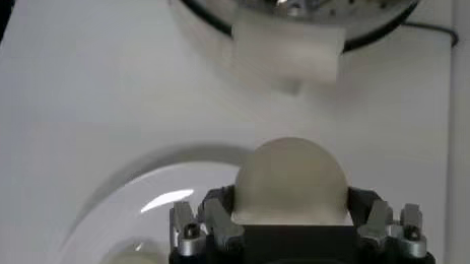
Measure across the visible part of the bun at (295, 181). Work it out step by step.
Actual size ~ 7.8 cm
Edge pixels: (236, 181), (346, 181)
Size in the image = 346 - 236 = 110 px
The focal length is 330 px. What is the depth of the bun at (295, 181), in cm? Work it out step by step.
Distance = focal length * actual size / size in the image = 330 * 7.8 / 110 = 23.4 cm
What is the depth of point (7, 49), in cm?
40.5
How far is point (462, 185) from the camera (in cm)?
43.9
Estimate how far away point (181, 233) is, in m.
0.15
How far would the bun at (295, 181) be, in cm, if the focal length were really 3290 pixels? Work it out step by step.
Distance = focal length * actual size / size in the image = 3290 * 7.8 / 110 = 233.3 cm
